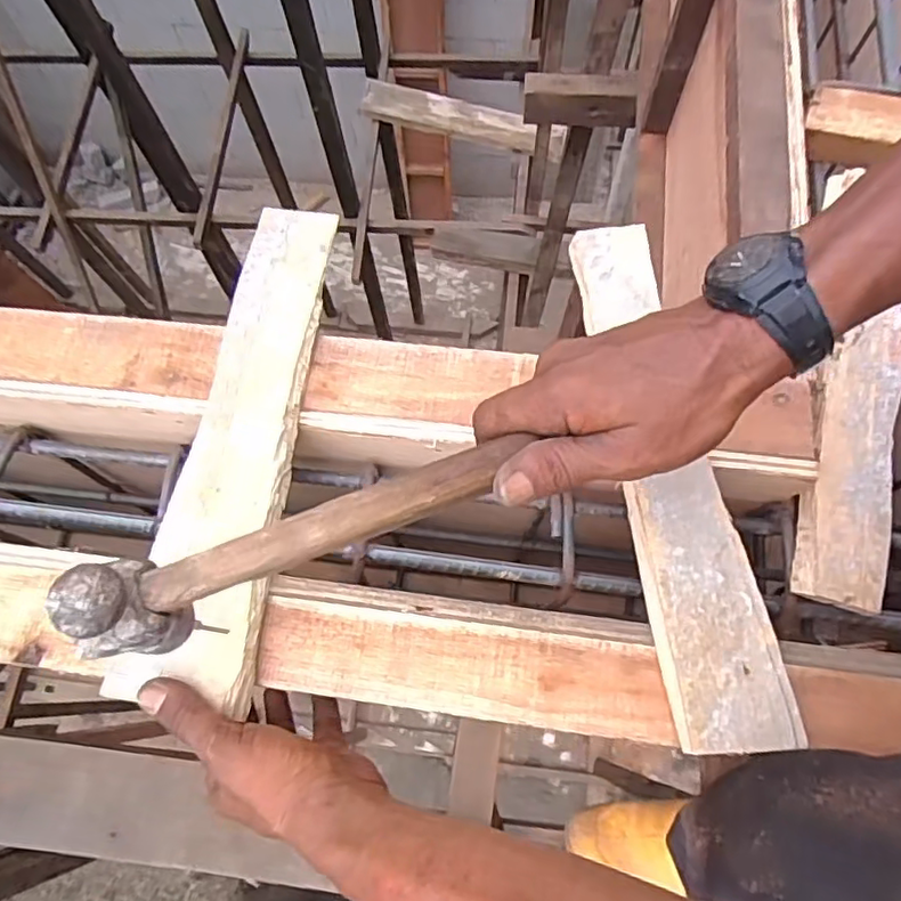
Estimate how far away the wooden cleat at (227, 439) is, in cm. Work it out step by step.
Edge pixels: (337, 215), (181, 679)
Physical size ≈ 32.1 cm
Size in pixels = √((337 - 181)² + (679 - 215)²) = 490 px
Focal length ≈ 670 px
Distance = focal length × physical size / size in pixels = 670 × 32.1 / 490 = 43.9 cm
